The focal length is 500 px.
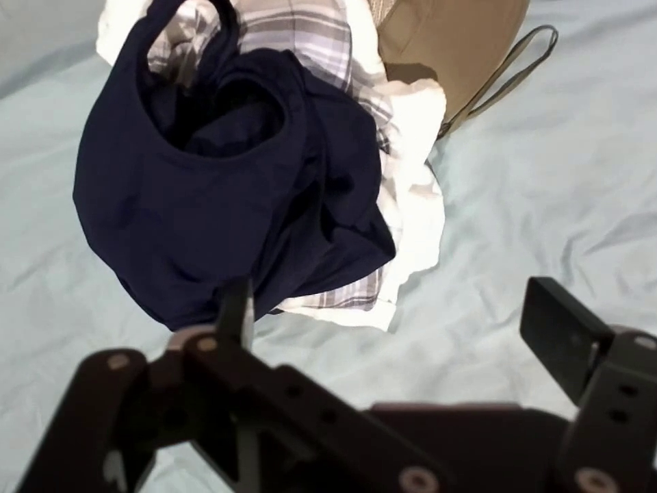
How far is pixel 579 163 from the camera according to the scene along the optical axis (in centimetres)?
53.1

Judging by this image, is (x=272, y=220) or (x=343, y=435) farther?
(x=272, y=220)

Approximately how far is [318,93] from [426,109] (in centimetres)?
12.2

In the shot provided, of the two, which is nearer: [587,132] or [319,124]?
[319,124]

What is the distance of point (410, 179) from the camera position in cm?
45.1

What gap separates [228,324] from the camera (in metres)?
0.127

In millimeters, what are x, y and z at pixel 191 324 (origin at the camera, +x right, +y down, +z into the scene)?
(-102, 58, 367)

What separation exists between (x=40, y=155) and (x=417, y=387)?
0.559 meters

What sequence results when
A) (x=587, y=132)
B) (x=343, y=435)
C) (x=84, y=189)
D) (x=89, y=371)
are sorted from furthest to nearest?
(x=587, y=132) > (x=84, y=189) > (x=89, y=371) > (x=343, y=435)

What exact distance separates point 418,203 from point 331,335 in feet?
0.808

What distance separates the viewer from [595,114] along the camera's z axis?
0.507 m

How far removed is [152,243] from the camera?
13.04 inches

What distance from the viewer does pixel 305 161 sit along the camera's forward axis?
0.340 metres

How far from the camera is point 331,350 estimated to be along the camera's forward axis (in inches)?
26.43

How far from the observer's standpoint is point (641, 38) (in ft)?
1.551

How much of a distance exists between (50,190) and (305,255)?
40.5 cm

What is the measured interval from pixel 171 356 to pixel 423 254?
442 millimetres

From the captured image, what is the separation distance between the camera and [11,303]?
0.680 m

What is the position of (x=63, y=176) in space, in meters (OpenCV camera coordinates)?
(-0.318, -0.084, 0.583)

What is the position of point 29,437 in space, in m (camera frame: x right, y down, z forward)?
(-0.499, 0.319, 0.807)

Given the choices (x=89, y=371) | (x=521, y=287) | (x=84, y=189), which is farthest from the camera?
(x=521, y=287)

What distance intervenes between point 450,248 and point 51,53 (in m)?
0.477

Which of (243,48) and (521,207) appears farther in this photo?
(521,207)
